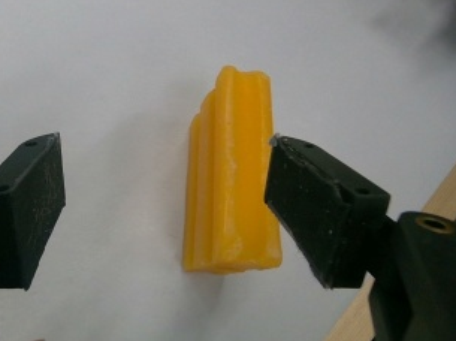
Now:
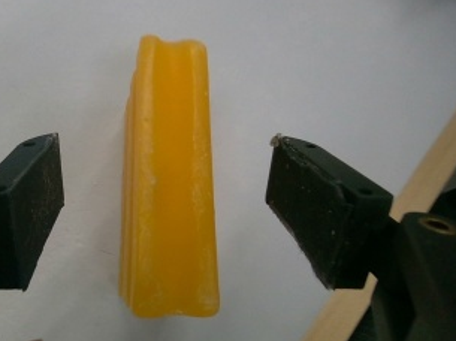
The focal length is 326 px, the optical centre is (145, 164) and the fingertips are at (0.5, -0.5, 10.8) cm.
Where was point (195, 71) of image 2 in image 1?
[262, 92]
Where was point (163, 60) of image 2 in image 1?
[239, 84]
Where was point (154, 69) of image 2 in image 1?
[233, 89]
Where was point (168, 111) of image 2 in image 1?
[243, 119]
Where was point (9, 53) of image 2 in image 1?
[100, 74]
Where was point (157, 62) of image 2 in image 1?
[235, 84]
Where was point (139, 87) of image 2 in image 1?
[221, 101]
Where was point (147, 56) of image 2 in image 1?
[227, 80]
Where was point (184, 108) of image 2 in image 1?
[255, 118]
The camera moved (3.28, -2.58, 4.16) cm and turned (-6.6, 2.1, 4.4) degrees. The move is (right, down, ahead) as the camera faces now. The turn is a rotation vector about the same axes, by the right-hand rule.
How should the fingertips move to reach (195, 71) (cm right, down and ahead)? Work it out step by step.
Match in image 1: (262, 92)
Lens distortion: small
Without the rotation = (262, 92) rotated by (6.6, -2.1, -4.4) degrees = (245, 44)
Shift in x = 245 − 195 = 50 px
Pixels from centre = 245 − 145 = 100 px
Depth = (focal length × move right − pixels from centre × move ahead) ÷ shift = (326 × 3.28 − 100 × 4.16) ÷ 50 = (1069.28 − 416) ÷ 50 = 653.28 ÷ 50 = 13.1 cm
Right of the camera = (x − centre x) × depth ÷ focal length = (195 − 145) × 13.1 ÷ 326 = 2.0 cm
Down from the camera = (y − centre y) × depth ÷ focal length = (71 − 164) × 13.1 ÷ 326 = -3.7 cm
Offset = (right, down, depth) − fingertips = (2.0, -3.7, 13.1) − (0.5, -0.5, 10.8) = (1.5, -3.2, 2.3) cm
If I closed now, would that point be between the fingertips? no
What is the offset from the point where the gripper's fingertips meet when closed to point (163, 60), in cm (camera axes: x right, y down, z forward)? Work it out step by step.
Match in image 1: (239, 84)
Lens distortion: small
Without the rotation = (239, 84) rotated by (6.6, -2.1, -4.4) degrees = (221, 37)
Shift in x = 221 − 163 = 58 px
Pixels from centre = 221 − 145 = 76 px
Depth = (focal length × move right − pixels from centre × move ahead) ÷ shift = (326 × 3.28 − 76 × 4.16) ÷ 58 = (1069.28 − 316.16) ÷ 58 = 753.12 ÷ 58 = 13.0 cm
Right of the camera = (x − centre x) × depth ÷ focal length = (163 − 145) × 13.0 ÷ 326 = 0.7 cm
Down from the camera = (y − centre y) × depth ÷ focal length = (60 − 164) × 13.0 ÷ 326 = -4.1 cm
Offset = (right, down, depth) − fingertips = (0.7, -4.1, 13.0) − (0.5, -0.5, 10.8) = (0.2, -3.6, 2.2) cm
If I closed now, would that point be between the fingertips? no
